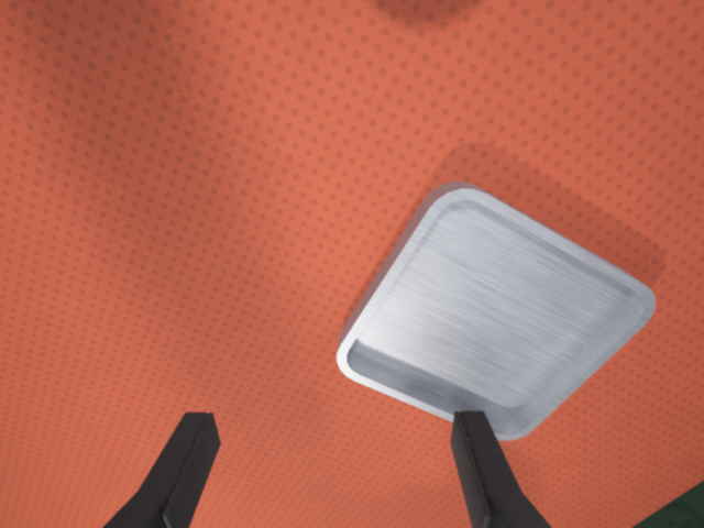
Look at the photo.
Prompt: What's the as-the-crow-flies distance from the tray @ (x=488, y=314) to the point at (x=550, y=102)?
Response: around 14 cm

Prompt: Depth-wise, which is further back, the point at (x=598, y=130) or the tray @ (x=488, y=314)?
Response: the tray @ (x=488, y=314)

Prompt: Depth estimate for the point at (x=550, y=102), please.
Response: around 20 cm

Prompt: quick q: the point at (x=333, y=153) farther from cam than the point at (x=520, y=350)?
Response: no

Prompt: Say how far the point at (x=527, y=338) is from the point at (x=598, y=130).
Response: around 14 cm

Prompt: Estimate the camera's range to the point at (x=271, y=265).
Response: around 25 cm

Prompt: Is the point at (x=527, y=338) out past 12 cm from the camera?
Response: yes

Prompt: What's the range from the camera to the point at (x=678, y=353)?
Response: around 27 cm

